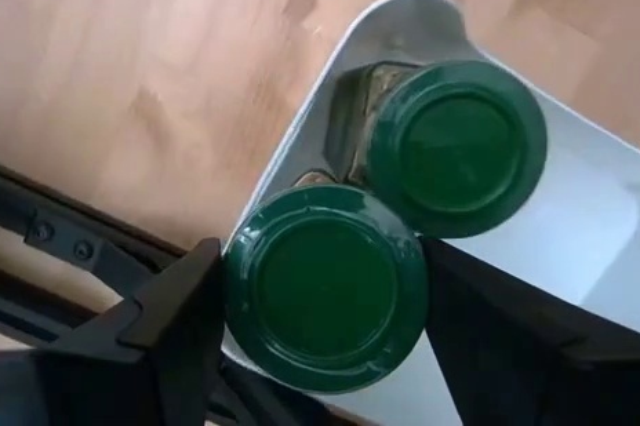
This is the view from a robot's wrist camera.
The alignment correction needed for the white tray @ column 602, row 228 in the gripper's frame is 161 millimeters to the right and 46 millimeters down.
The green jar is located 20 millimeters from the end effector's fingertips.
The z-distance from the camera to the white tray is 231 millimeters.
